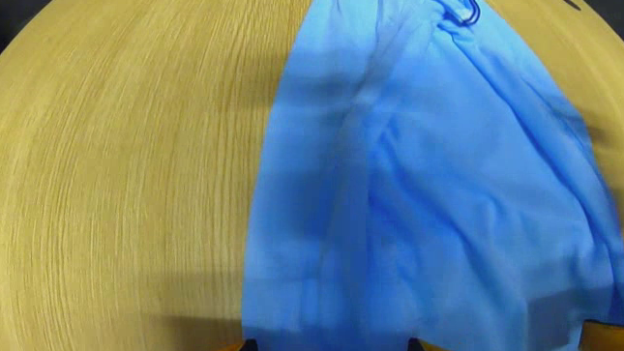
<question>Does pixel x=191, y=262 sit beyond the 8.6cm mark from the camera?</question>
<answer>yes</answer>
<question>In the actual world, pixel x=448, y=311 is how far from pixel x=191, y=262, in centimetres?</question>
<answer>16.0cm</answer>
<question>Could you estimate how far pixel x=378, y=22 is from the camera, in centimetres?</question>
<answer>24.8cm</answer>
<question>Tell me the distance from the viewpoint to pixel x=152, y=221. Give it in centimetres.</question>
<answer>18.0cm</answer>
